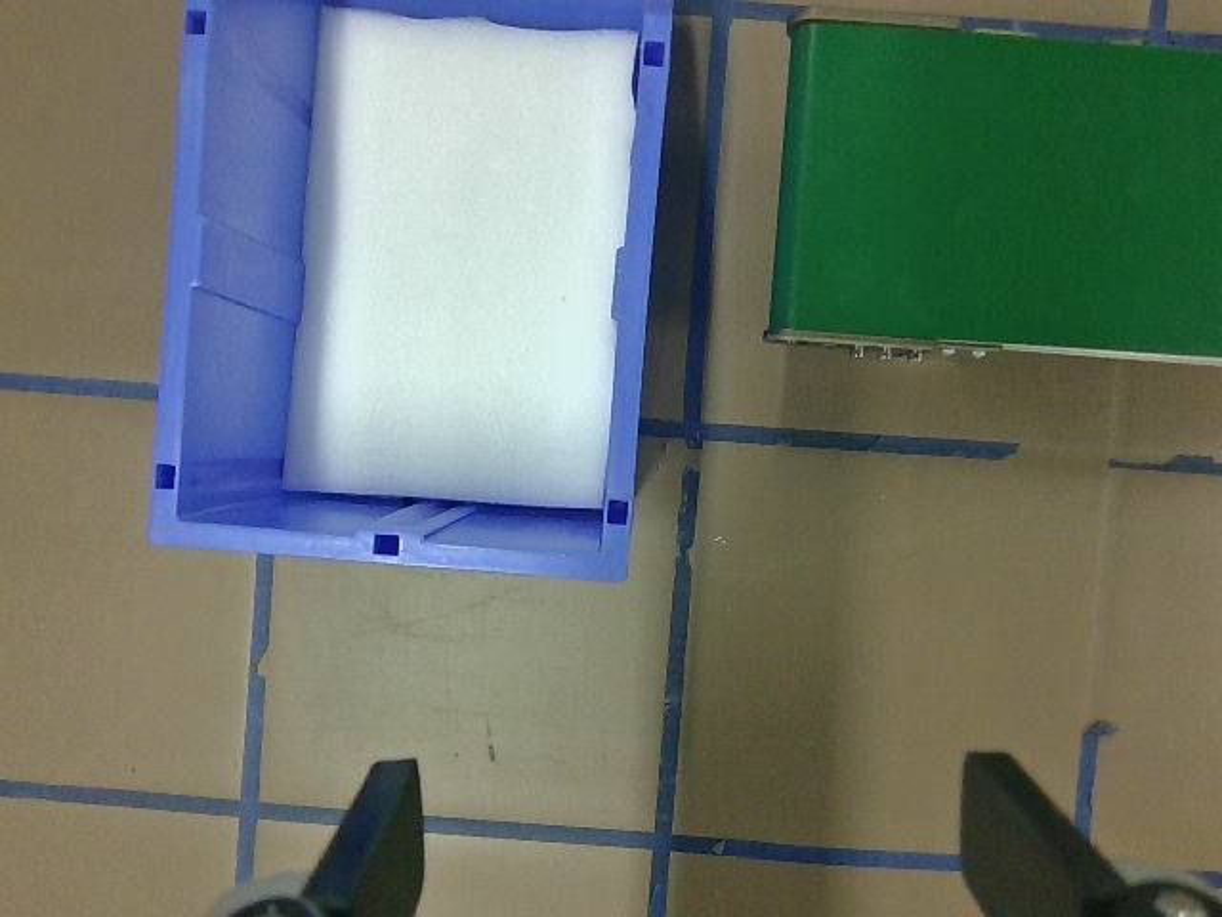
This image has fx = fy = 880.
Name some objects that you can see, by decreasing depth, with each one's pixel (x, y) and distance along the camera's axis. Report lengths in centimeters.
1. white foam sheet: [468, 191]; 47.4 cm
2. blue plastic bin: [235, 276]; 40.3 cm

